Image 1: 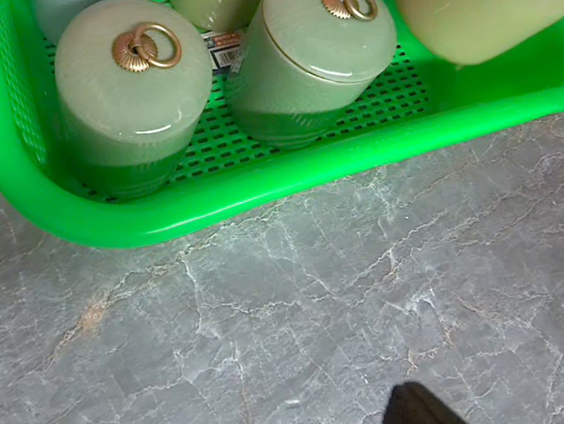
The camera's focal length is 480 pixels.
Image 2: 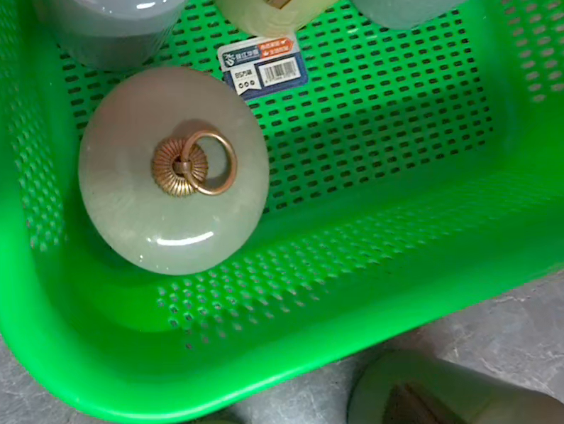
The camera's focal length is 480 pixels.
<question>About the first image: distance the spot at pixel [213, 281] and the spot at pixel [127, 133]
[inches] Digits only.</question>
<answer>4.6</answer>
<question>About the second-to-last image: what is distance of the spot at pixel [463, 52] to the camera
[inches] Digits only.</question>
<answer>11.8</answer>
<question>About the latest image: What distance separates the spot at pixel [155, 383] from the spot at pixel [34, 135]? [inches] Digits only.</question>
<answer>4.7</answer>
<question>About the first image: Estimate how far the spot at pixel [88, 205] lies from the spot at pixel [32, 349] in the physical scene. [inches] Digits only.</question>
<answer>4.3</answer>
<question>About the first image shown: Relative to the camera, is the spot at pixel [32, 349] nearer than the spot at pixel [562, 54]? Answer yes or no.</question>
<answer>Yes</answer>
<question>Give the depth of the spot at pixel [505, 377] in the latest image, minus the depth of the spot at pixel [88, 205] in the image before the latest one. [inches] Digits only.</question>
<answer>7.3</answer>
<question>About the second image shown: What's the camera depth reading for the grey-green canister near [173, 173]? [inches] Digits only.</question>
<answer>7.0</answer>
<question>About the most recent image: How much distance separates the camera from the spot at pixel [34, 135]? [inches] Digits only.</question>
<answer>8.1</answer>
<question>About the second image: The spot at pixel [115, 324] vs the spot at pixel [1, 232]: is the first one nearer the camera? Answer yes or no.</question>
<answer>No</answer>
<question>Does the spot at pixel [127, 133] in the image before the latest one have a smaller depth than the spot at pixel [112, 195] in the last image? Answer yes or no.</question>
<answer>No</answer>
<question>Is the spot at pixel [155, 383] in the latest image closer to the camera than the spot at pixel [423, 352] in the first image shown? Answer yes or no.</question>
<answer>Yes</answer>
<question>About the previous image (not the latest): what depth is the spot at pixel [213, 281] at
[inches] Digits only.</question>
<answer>11.7</answer>
